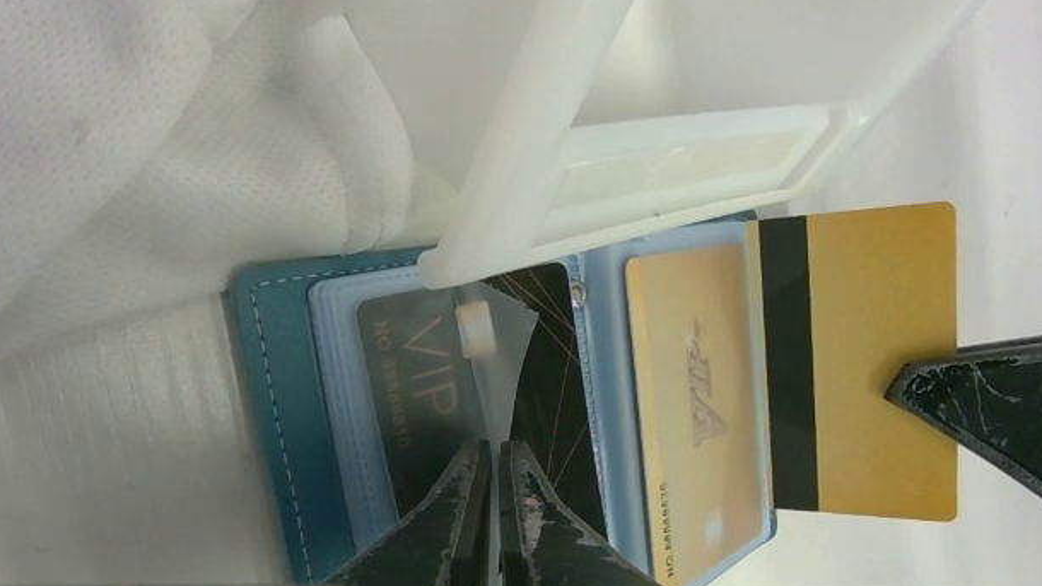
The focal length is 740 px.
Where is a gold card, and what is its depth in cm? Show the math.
Pixel: (694, 298)
Endpoints: (689, 252), (717, 565)
Apparent span = √((717 - 689)² + (565 - 252)²) = 314 px
Actual span ≈ 8.5 cm
Depth = focal length · actual span / apparent span = 740 · 8.5 / 314 = 20.0 cm
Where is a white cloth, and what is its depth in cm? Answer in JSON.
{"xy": [76, 130], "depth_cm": 9.9}
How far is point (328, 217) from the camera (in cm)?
12.8
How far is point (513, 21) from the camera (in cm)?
10.0
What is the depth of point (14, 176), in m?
0.097
